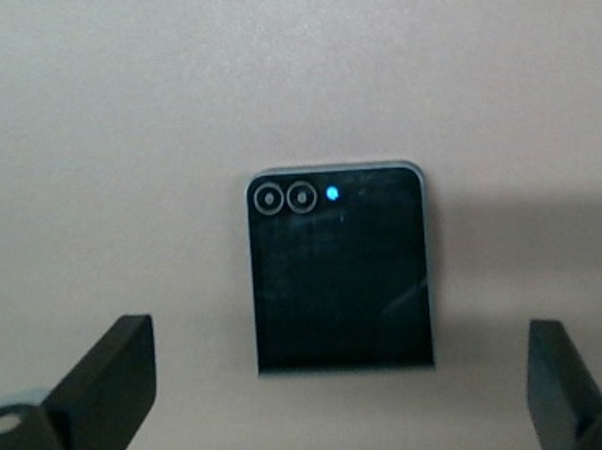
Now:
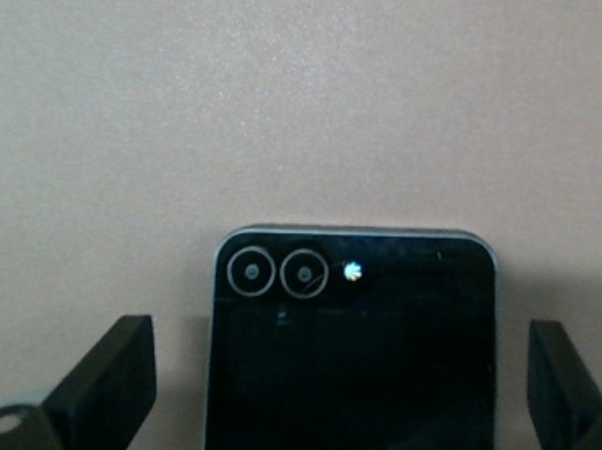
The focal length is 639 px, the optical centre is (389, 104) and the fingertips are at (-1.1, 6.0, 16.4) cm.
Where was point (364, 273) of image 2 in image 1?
[340, 194]
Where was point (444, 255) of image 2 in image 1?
[389, 179]
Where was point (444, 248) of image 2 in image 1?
[389, 175]
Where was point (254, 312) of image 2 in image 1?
[274, 224]
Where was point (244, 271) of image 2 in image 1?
[264, 199]
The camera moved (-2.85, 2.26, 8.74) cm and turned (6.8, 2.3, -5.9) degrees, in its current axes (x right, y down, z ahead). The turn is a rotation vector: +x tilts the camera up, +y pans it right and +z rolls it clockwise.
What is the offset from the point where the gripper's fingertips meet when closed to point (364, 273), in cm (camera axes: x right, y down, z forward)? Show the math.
In image 1: (340, 194)
Lens distortion: small
Without the rotation = (340, 194) rotated by (-6.8, -2.3, 5.9) degrees = (299, 266)
Disparity in x = 299 - 364 = -65 px
Pixels from centre = 299 - 389 = -90 px
Depth = (focal length · move right - pixels from centre · move ahead) / disparity = (639 · (-2.85) - (-90) · 8.74) / (-65) = (-1821.15 - (-786.6)) / (-65) = -1034.55 / (-65) = 15.9 cm
Right of the camera = (x - centre x) · depth / focal length = (364 - 389) · 15.9 / 639 = -0.6 cm
Down from the camera = (y - centre y) · depth / focal length = (273 - 104) · 15.9 / 639 = 4.2 cm
From the fingertips = (right, down, depth) - fingertips = (-0.6, 4.2, 15.9) - (-1.1, 6.0, 16.4) = (0.5, -1.8, -0.5) cm
Would closing now pinch that exact spot? no
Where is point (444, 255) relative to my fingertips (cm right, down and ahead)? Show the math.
In image 1: (389, 179)
Lens distortion: small
Without the rotation = (389, 179) rotated by (-6.8, -2.3, 5.9) degrees = (351, 256)
Disparity in x = 351 - 444 = -93 px
Pixels from centre = 351 - 389 = -38 px
Depth = (focal length · move right - pixels from centre · move ahead) / disparity = (639 · (-2.85) - (-38) · 8.74) / (-93) = (-1821.15 - (-332.12)) / (-93) = -1489.03 / (-93) = 16.0 cm
Right of the camera = (x - centre x) · depth / focal length = (444 - 389) · 16.0 / 639 = 1.4 cm
Down from the camera = (y - centre y) · depth / focal length = (255 - 104) · 16.0 / 639 = 3.8 cm
From the fingertips = (right, down, depth) - fingertips = (1.4, 3.8, 16.0) - (-1.1, 6.0, 16.4) = (2.5, -2.2, -0.4) cm
Would closing now pinch that exact spot? no
